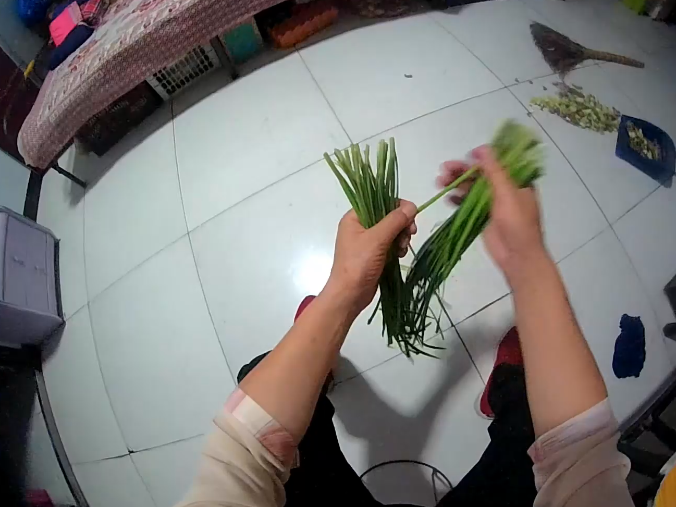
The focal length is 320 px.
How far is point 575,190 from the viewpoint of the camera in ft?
2.468

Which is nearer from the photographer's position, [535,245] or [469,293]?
[535,245]

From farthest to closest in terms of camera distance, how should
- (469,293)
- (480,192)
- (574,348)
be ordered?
(469,293)
(480,192)
(574,348)

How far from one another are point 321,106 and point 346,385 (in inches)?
33.70

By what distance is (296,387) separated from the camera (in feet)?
0.935

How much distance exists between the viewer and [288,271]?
35.36 inches

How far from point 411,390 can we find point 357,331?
201 mm

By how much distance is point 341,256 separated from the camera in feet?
1.033

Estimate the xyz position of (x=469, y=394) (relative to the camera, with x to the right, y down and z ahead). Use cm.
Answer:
(31.6, 35.5, 69.1)

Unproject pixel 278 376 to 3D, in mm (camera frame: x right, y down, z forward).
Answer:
(-59, 117, 287)

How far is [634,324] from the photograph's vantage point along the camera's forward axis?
0.603 metres

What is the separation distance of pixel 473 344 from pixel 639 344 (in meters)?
0.537

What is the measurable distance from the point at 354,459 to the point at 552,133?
113.8 cm

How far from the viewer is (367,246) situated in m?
0.306

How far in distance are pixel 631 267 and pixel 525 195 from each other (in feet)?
2.583

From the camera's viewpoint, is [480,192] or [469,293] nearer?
[480,192]

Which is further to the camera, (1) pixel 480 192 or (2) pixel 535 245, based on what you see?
(1) pixel 480 192

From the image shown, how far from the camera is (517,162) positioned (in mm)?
264

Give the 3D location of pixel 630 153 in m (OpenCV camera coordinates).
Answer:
(1.006, -0.356, 0.727)

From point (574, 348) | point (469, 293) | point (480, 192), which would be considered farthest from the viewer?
point (469, 293)

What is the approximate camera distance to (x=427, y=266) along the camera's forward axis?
0.366m

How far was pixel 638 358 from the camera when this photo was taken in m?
0.569

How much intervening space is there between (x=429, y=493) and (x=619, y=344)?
657 millimetres
